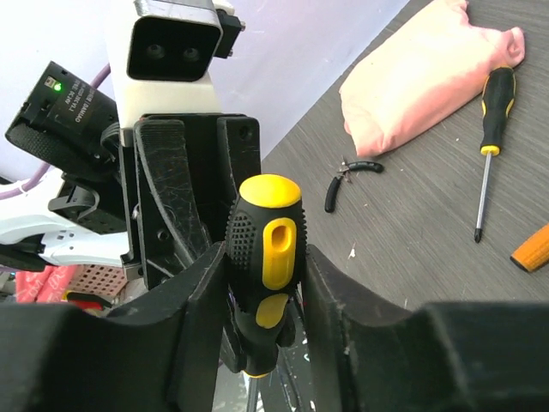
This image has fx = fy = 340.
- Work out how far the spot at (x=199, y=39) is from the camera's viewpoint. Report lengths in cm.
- 16.0 cm.
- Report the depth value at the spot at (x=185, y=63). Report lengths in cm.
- 17.1 cm.
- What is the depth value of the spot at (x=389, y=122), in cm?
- 44.8 cm.
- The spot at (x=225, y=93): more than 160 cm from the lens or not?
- Nope.
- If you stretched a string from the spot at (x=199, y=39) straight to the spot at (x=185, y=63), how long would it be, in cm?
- 1.6 cm.
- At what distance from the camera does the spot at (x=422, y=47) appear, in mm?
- 451 mm.
